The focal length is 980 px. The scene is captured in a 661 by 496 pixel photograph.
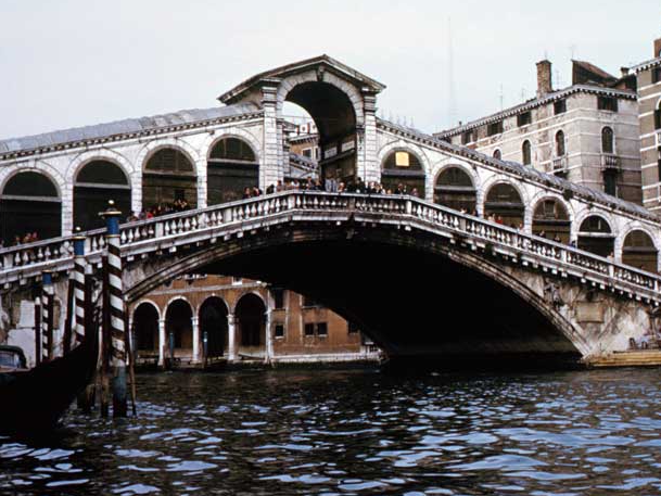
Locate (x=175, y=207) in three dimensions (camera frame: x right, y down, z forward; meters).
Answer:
(-4.11, -1.07, 26.33)

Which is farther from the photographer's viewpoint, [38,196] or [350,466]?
[38,196]

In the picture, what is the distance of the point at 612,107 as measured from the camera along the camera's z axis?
43.5 meters

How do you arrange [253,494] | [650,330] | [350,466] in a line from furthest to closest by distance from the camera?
[650,330] > [350,466] > [253,494]

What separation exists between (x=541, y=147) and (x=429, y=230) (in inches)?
799

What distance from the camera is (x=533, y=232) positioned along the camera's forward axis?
3343 centimetres

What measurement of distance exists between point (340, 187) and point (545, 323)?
24.9 ft

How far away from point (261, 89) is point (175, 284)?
77.0 feet

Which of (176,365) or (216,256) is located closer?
(216,256)

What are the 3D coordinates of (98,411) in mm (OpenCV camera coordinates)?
(-4061, 2874, 17486)

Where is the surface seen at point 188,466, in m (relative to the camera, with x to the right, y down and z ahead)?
(-1.44, 2.22, 10.08)

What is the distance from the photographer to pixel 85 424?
1494cm

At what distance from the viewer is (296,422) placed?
1456 cm

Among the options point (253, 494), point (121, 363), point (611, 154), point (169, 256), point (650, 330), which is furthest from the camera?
point (611, 154)

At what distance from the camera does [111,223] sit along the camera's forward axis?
16126 mm

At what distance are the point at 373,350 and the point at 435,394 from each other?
996 inches

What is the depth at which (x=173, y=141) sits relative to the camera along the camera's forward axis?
28.2 m

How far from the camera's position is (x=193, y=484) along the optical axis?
8.86 meters

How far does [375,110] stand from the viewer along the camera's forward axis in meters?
31.1

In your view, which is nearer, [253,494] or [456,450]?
[253,494]

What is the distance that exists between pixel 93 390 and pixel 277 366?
92.0 ft

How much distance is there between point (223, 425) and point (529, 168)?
22.0 m

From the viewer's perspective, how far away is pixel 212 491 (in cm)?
845
